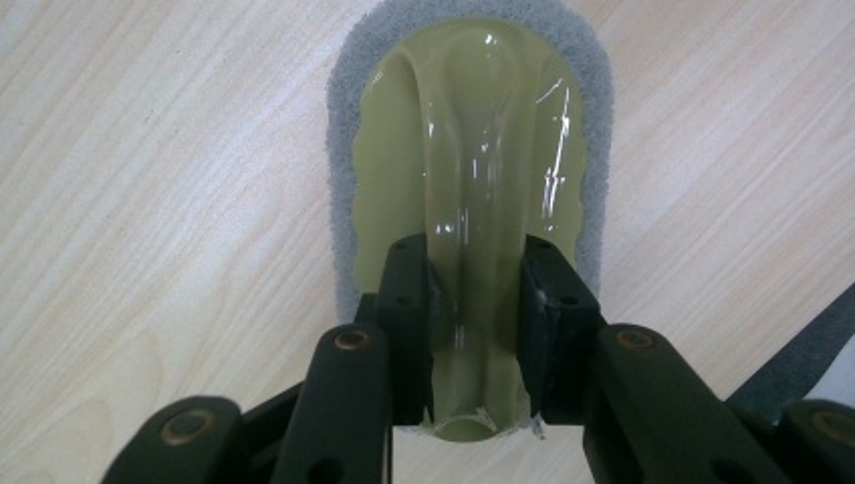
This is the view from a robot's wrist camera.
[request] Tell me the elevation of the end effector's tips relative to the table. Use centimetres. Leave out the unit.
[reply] 8.1
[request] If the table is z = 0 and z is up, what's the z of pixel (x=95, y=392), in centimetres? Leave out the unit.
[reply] 0.0
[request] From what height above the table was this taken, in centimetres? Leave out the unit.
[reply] 18.6
